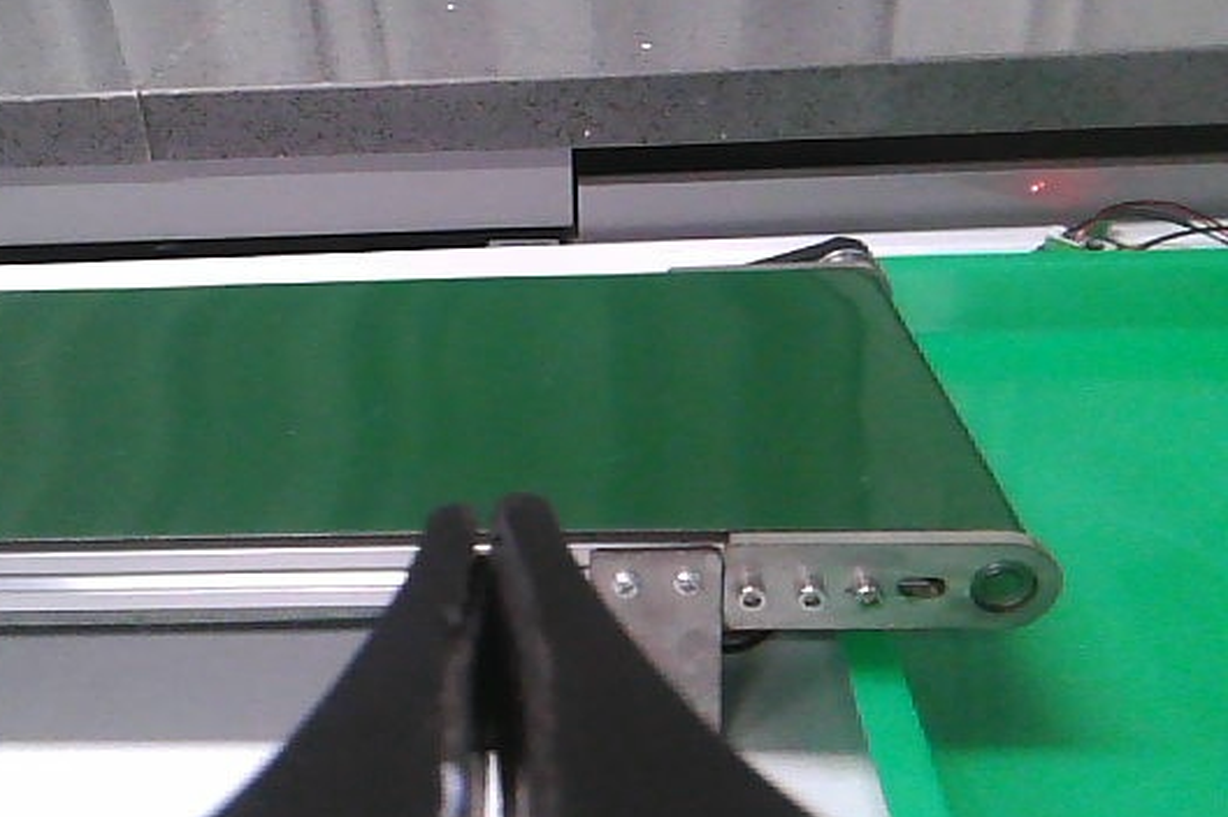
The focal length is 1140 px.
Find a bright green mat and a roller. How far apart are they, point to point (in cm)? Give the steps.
Bright green mat: at (1078, 449), depth ~ 42.3 cm
Roller: at (1008, 588), depth ~ 28.8 cm
Offset in the image plane ~ 8.9 cm
Depth offset = 42.3 - 28.8 = 13.5 cm
Total distance = sqrt(offset in the image plane**2 + depth offset**2) = sqrt(8.9**2 + 13.5**2) = 16.2 cm
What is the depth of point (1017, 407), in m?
0.449
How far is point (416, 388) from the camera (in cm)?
36.3
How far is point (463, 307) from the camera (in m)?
0.410
